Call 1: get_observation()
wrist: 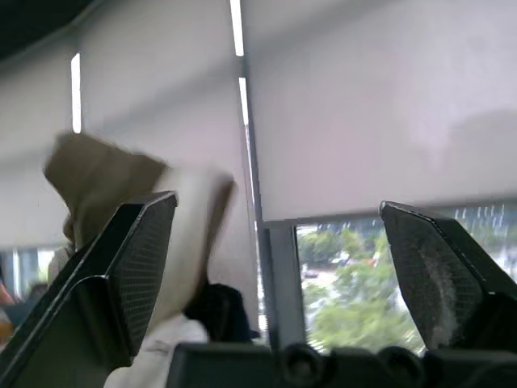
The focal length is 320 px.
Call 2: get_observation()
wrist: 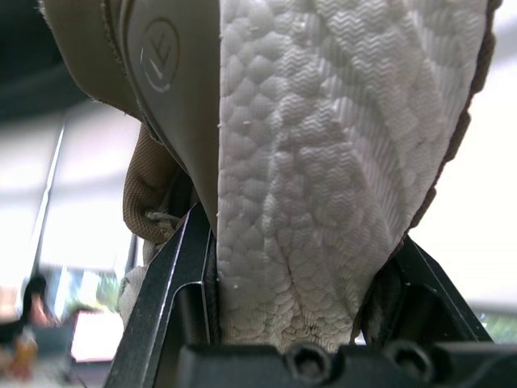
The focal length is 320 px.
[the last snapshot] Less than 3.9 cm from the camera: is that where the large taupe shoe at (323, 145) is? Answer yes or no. No
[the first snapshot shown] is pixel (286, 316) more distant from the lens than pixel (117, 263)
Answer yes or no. Yes
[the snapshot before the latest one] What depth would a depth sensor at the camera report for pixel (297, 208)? Roughly 104.7 cm
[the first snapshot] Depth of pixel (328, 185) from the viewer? Roughly 99.3 cm
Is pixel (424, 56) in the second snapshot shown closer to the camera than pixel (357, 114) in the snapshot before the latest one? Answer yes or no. Yes
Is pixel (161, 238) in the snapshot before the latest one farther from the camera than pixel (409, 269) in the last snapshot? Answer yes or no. Yes
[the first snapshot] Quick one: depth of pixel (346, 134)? Roughly 95.7 cm
